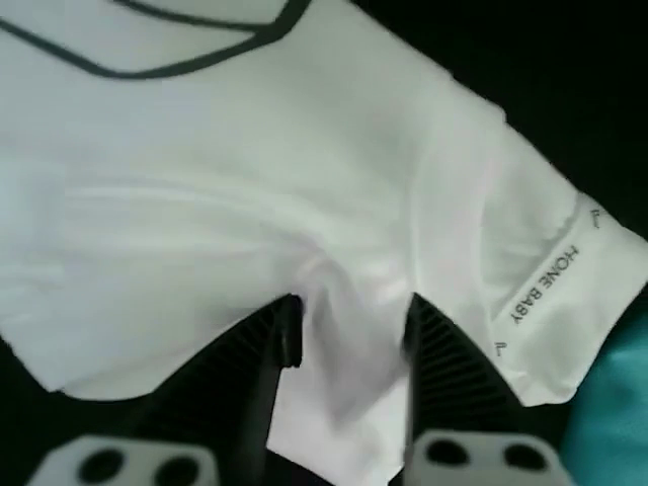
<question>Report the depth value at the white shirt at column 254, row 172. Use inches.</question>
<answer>~5.3 inches</answer>
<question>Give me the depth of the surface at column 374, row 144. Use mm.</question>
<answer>~137 millimeters</answer>
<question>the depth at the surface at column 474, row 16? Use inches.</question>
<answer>~5.1 inches</answer>
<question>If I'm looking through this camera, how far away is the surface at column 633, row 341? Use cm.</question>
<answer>~15.5 centimeters</answer>
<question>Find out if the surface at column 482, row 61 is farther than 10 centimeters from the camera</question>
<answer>yes</answer>
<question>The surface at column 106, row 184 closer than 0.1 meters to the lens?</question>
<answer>no</answer>
